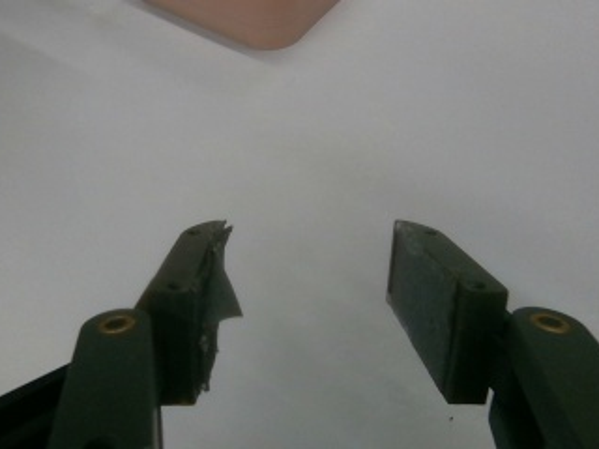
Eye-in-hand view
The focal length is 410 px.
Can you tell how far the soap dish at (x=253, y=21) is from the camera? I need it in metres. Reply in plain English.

The depth of the soap dish at (x=253, y=21) is 0.221 metres.

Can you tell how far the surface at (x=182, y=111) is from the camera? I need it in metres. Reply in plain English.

The depth of the surface at (x=182, y=111) is 0.209 metres.

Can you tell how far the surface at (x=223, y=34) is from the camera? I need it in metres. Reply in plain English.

The depth of the surface at (x=223, y=34) is 0.236 metres.

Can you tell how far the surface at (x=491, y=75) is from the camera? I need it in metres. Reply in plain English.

The depth of the surface at (x=491, y=75) is 0.224 metres.

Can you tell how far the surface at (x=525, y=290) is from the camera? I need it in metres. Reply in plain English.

The depth of the surface at (x=525, y=290) is 0.168 metres.

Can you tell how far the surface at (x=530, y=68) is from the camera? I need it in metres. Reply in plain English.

The depth of the surface at (x=530, y=68) is 0.227 metres.

